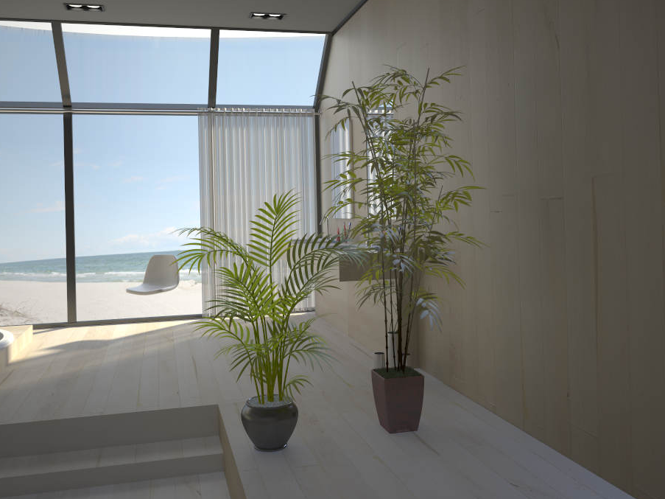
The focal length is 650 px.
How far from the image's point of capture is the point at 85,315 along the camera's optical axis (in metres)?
15.9

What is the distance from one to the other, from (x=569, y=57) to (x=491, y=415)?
1797 mm

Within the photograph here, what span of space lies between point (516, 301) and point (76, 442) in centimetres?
238

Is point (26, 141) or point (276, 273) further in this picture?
point (26, 141)

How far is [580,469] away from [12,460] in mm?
2716

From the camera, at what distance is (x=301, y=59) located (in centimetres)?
1647

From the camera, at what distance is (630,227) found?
2373 mm

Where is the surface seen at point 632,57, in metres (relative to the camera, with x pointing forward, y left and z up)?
(2.30, -1.07, 0.68)

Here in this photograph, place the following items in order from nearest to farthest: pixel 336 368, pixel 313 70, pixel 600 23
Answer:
pixel 600 23 < pixel 336 368 < pixel 313 70

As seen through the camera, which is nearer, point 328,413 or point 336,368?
point 328,413

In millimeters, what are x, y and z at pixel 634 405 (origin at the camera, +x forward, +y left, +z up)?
(2416, -1086, -559)

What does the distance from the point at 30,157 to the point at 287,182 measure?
1098 centimetres

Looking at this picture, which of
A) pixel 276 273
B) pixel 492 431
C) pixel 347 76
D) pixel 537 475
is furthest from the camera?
pixel 276 273

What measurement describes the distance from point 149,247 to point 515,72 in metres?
14.4

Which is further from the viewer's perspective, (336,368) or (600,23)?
(336,368)

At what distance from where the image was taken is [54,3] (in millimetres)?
5011

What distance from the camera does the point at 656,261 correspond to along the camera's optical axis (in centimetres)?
226

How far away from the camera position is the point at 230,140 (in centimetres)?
644

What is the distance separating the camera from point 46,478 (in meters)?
3.20

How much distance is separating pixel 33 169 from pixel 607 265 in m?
15.3

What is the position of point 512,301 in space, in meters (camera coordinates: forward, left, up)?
(3.20, -0.87, -0.25)

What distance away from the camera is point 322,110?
660 centimetres

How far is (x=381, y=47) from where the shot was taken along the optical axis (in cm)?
481
